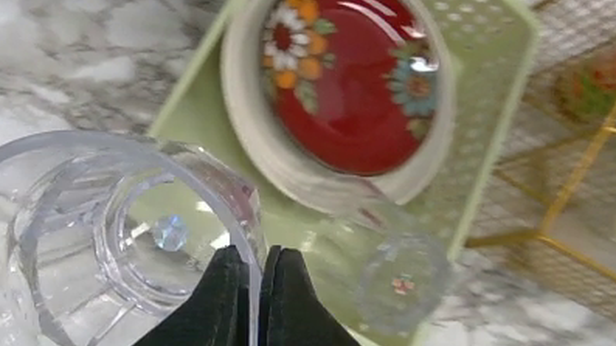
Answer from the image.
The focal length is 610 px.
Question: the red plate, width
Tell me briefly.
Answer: Probably around 6.1 inches.

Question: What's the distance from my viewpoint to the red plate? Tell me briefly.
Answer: The camera is 18.6 inches from the red plate.

